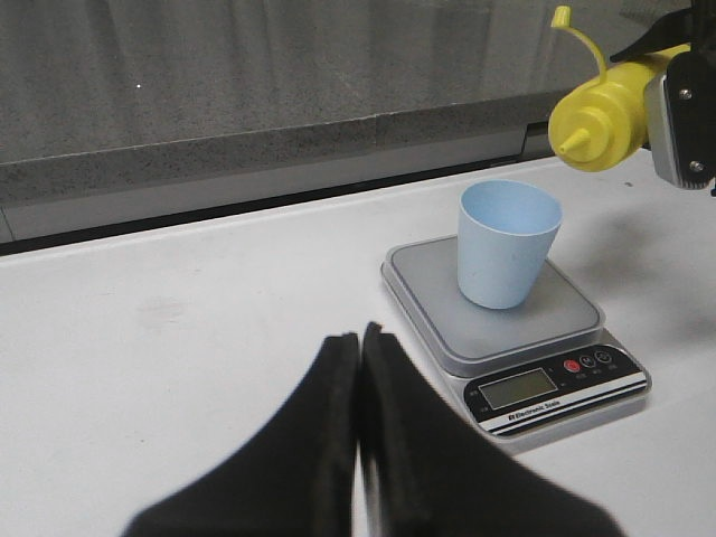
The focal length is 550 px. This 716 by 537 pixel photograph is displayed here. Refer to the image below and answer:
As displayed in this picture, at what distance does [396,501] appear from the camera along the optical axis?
2.56 inches

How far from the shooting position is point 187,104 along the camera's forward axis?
597 mm

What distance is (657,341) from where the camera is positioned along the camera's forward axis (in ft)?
1.518

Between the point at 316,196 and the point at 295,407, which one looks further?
the point at 316,196

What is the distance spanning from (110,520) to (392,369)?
313mm

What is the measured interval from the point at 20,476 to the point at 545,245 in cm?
38.3

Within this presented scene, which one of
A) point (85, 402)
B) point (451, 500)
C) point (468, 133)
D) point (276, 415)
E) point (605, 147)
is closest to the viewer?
point (451, 500)

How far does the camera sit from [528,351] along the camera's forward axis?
1.349 feet

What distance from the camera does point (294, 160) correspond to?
58.5 centimetres

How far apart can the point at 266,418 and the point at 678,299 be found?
0.382 meters

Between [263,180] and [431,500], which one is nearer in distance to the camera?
[431,500]

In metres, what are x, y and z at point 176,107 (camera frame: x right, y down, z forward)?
(-0.195, -0.145, 0.588)

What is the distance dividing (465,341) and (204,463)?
20.1 cm

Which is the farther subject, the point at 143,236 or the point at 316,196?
the point at 316,196

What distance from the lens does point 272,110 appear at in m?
0.591

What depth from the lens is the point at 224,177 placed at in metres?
0.576

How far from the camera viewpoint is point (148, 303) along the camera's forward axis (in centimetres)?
48.6

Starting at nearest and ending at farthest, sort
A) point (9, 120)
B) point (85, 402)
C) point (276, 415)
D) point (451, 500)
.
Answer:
point (451, 500), point (276, 415), point (85, 402), point (9, 120)

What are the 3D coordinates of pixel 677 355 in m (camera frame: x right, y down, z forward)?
(0.259, 0.091, 0.450)

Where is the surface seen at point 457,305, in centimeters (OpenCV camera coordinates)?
(7.9, 5.0, 44.2)

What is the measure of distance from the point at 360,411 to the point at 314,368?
14mm

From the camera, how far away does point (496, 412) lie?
1.247 ft

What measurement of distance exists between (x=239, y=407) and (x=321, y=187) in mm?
299
